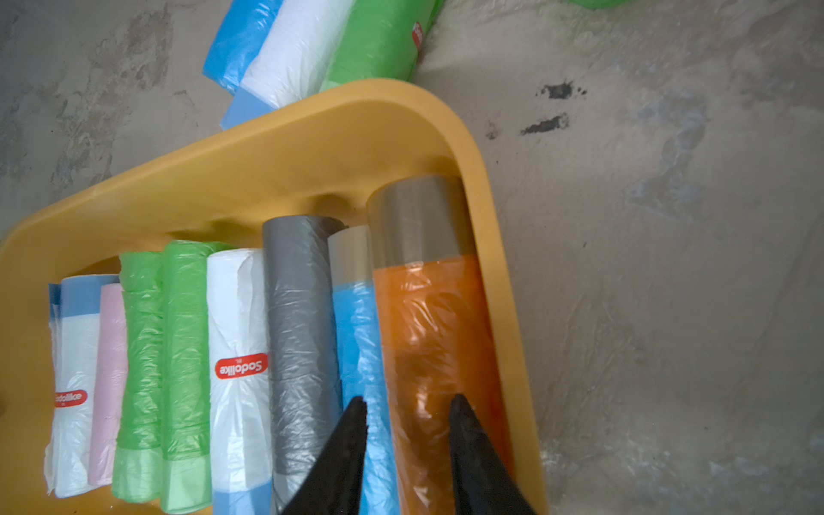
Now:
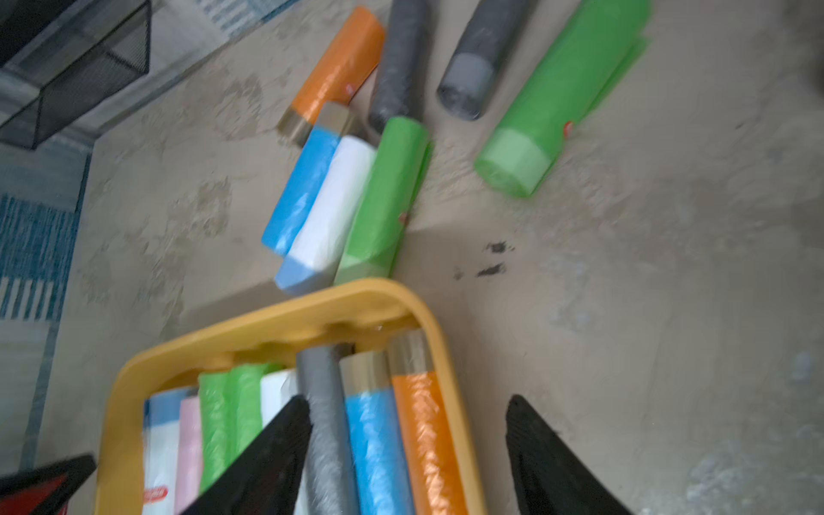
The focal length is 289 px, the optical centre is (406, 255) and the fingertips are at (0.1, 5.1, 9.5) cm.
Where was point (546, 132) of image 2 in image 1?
out of view
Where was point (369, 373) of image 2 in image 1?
[368, 254]
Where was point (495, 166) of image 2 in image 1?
out of view
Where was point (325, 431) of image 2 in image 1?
[301, 333]
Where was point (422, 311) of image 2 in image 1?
[453, 129]
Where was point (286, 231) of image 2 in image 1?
[239, 54]
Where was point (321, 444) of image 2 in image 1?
[293, 350]
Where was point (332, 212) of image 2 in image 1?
[309, 20]
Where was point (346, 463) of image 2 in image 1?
[329, 378]
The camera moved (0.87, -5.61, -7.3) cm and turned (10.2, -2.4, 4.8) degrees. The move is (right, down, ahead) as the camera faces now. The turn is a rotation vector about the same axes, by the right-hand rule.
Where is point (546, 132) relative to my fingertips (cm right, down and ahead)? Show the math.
In image 1: out of view, so can't triangulate
Estimated depth ≈ 20.7 cm
Right of the camera ≈ 10.1 cm
Down from the camera ≈ -8.2 cm
From the fingertips = (right, down, depth) − fingertips = (10.1, -8.2, 20.7) − (0.1, 5.1, 9.5) = (10.0, -13.3, 11.2) cm
Would the fingertips close on that exact spot? no
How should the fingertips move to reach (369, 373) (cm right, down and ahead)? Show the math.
In image 1: (368, 254)
Lens distortion: small, but non-square pixels can throw off triangulation
Estimated depth ≈ 21.3 cm
Right of the camera ≈ -2.7 cm
Down from the camera ≈ 8.1 cm
From the fingertips = (right, down, depth) − fingertips = (-2.7, 8.1, 21.3) − (0.1, 5.1, 9.5) = (-2.8, 3.0, 11.8) cm
Would the fingertips close on that exact spot? no
